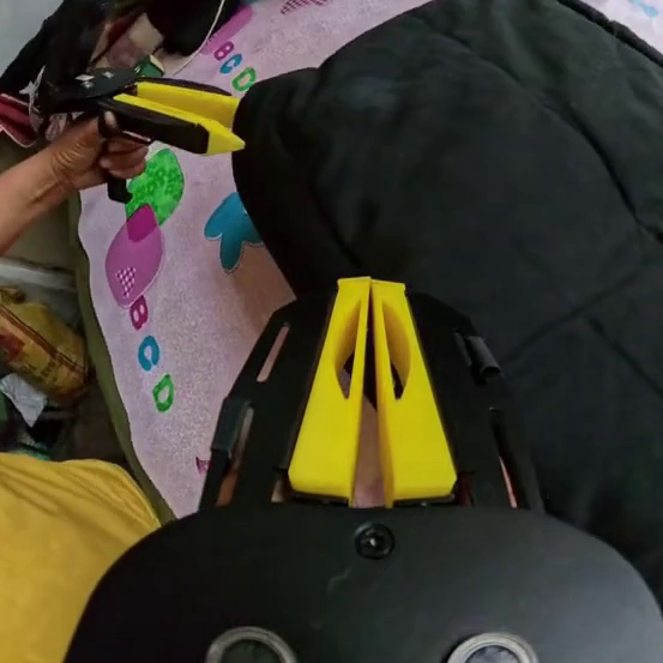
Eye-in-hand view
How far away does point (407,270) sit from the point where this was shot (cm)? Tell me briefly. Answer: Approximately 19.4 centimeters.
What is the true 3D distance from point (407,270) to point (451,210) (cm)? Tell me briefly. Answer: Best guess: 4.7 centimeters.
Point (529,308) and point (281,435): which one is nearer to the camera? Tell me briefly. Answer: Pretty sure it's point (281,435).
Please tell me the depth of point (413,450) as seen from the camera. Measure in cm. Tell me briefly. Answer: It's 6.7 centimeters away.
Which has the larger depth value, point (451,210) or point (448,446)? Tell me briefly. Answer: Point (451,210).
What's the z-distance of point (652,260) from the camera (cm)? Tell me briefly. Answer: It's 13.9 centimeters away.
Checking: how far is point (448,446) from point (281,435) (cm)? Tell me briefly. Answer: roughly 3.6 centimeters
